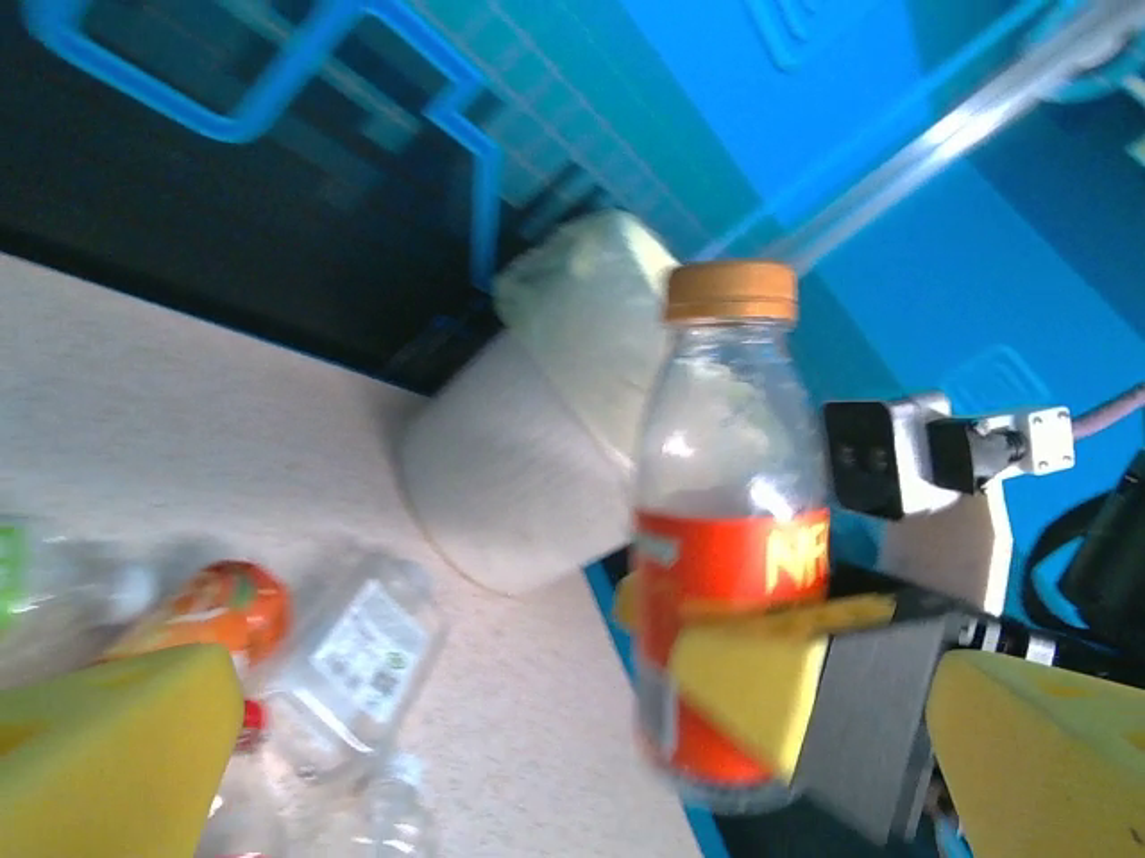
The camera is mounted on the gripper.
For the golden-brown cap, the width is 0.015 meters.
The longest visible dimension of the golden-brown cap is 0.036 meters.
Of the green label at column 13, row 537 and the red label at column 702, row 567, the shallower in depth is the red label.
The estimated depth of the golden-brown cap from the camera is 0.190 meters.
